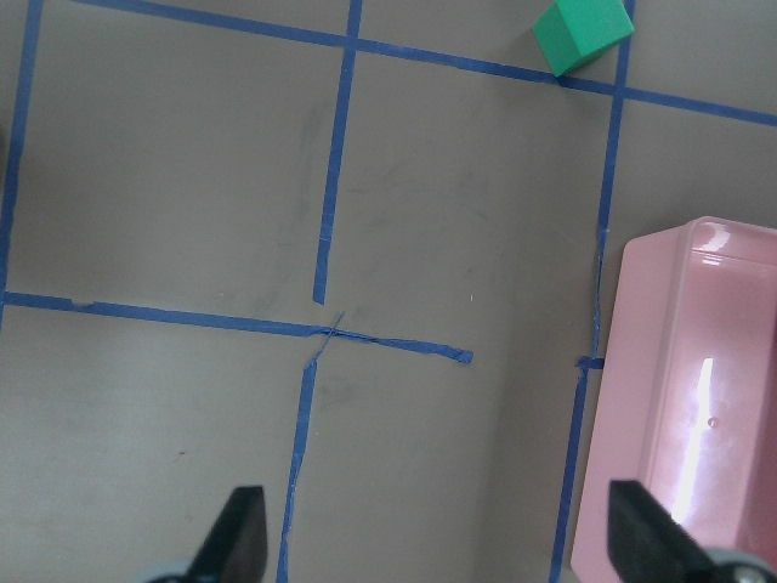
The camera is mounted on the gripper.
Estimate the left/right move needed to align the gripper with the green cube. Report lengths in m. Right: 0.128 m
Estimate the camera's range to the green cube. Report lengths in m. Approximately 0.435 m
